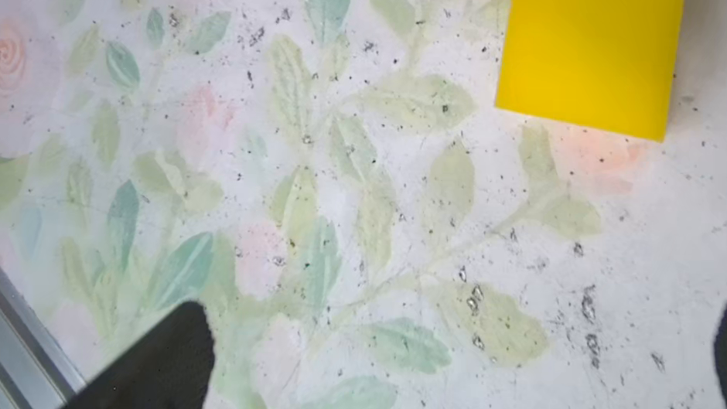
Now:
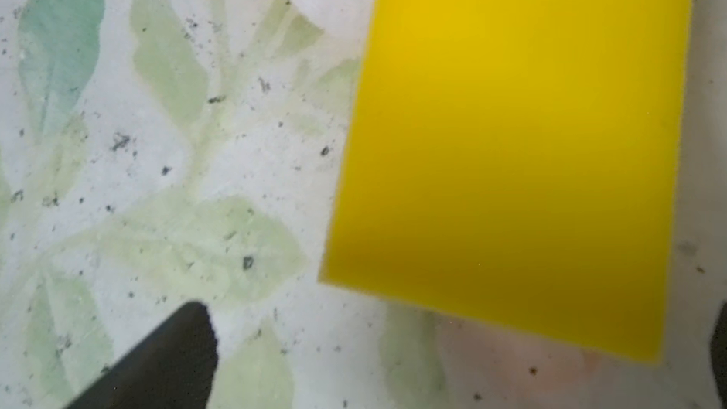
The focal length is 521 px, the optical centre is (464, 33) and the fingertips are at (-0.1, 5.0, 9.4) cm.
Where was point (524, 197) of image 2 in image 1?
[596, 68]
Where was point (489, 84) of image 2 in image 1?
[578, 11]
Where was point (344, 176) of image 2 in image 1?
[503, 59]
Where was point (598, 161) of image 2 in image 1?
[635, 50]
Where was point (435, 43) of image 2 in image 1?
out of view
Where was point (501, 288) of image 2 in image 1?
[585, 109]
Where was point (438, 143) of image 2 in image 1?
[551, 41]
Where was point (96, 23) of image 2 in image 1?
out of view
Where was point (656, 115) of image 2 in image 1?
[666, 25]
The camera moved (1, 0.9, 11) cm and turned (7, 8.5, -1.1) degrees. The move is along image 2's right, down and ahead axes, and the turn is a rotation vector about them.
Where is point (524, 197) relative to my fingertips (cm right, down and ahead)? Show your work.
Match in image 1: (596, 68)
Lens distortion: small, but non-square pixels can throw off triangulation
Estimated depth ≈ 10.8 cm
Right of the camera ≈ 1.2 cm
Down from the camera ≈ 3.2 cm
From the fingertips = (right, down, depth) − fingertips = (1.2, 3.2, 10.8) − (-0.1, 5.0, 9.4) = (1.3, -1.8, 1.4) cm
Would closing now pinch that exact spot? no
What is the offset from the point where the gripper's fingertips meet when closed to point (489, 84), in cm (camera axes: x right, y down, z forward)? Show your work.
Match in image 1: (578, 11)
Lens distortion: small, but non-square pixels can throw off triangulation
Estimated depth ≈ 11.5 cm
Right of the camera = (x − centre x) × depth / focal length = (489 − 464) × 11.5 / 521 = 0.6 cm
Down from the camera = (y − centre y) × depth / focal length = (84 − 33) × 11.5 / 521 = 1.1 cm
From the fingertips = (right, down, depth) − fingertips = (0.6, 1.1, 11.5) − (-0.1, 5.0, 9.4) = (0.7, -3.9, 2.1) cm
Would closing now pinch that exact spot? no
